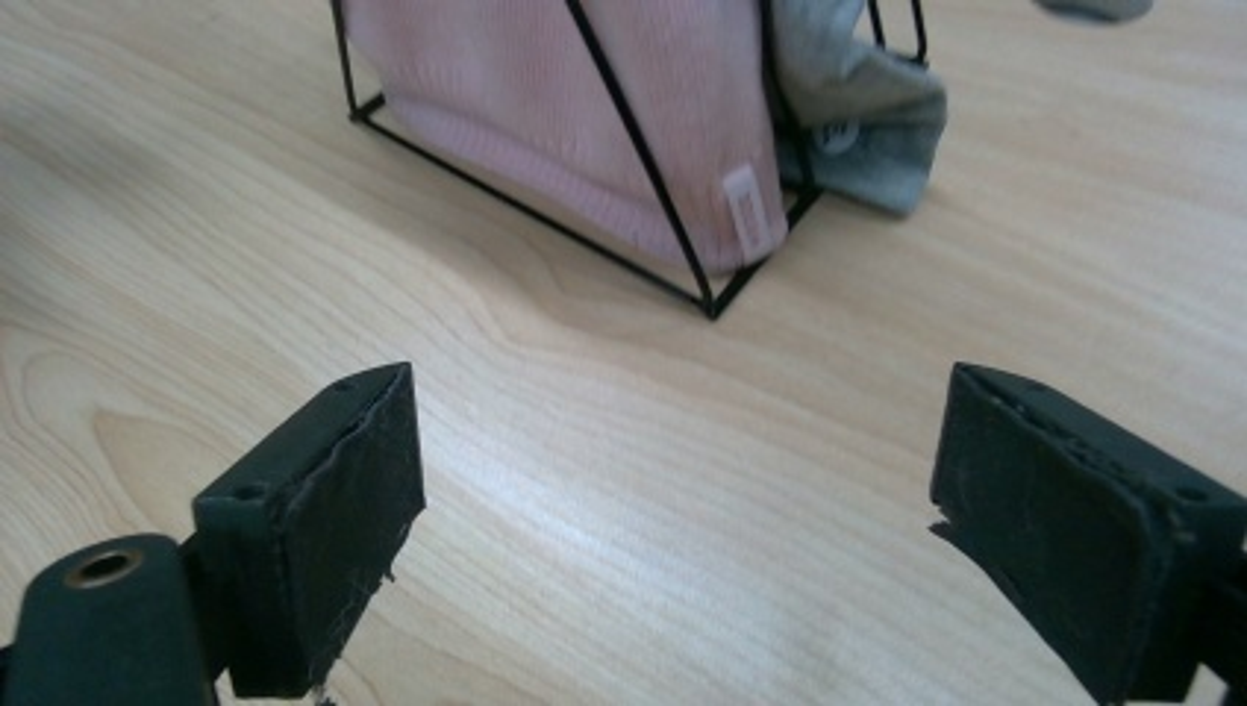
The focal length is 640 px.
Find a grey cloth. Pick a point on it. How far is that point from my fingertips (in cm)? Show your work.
Where the fingertips would meet: pixel (672, 401), depth ≈ 11.2 cm
Grey cloth: pixel (869, 98), depth ≈ 19.1 cm
Ahead = object depth − fingertip depth = 19.1 − 11.2 = 7.9 cm
Right of the fingertips ≈ 6.5 cm
Down from the fingertips ≈ -8.5 cm
Straight-line distance = √(ahead² + right² + down²) = √(7.9² + 6.5² + (-8.5)²) = 13.3 cm
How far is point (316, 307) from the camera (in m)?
0.22
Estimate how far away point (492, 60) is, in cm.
20.5
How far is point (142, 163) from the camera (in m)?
0.28
